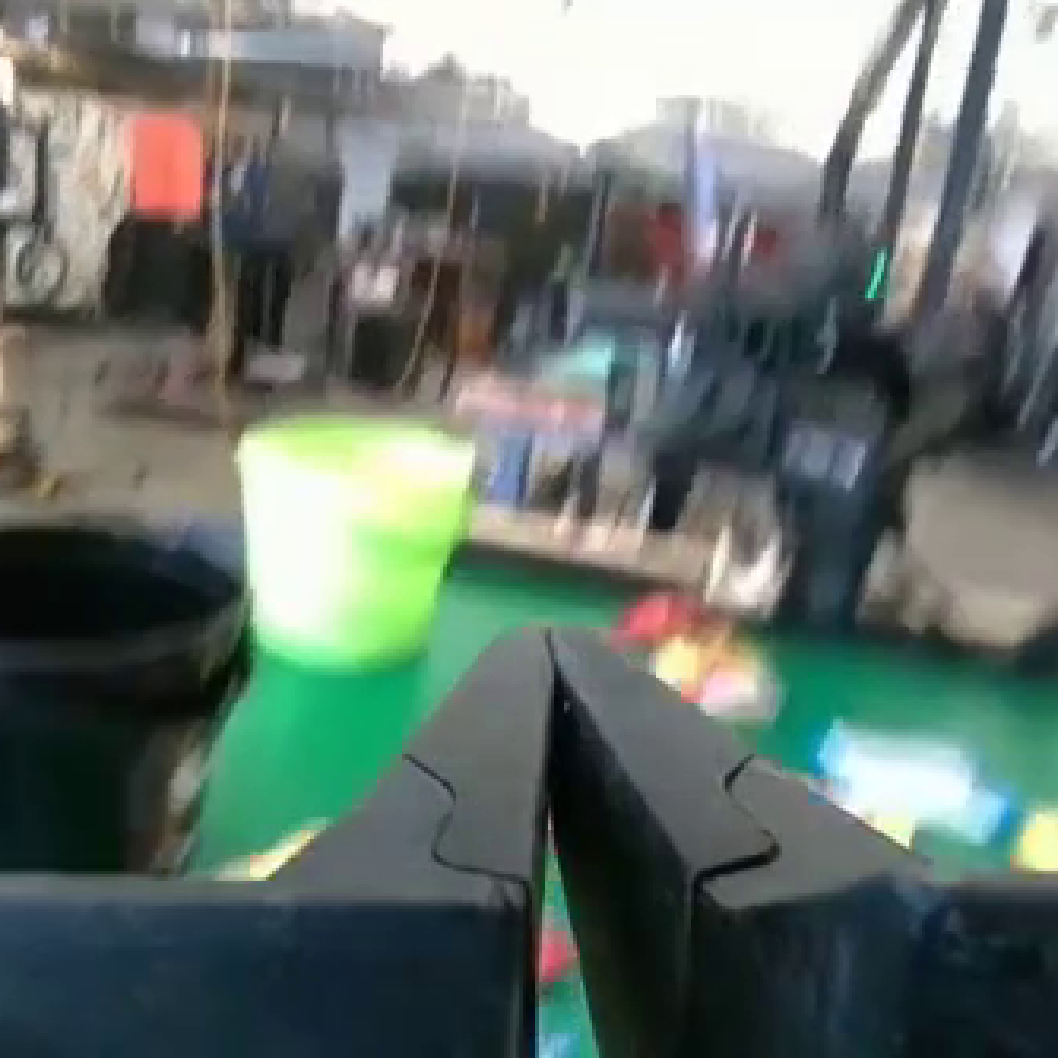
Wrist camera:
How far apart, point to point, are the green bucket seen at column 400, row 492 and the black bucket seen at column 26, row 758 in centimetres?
about 28.2 cm
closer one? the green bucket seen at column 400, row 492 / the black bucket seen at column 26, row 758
the black bucket
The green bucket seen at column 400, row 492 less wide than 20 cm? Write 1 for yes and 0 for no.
1
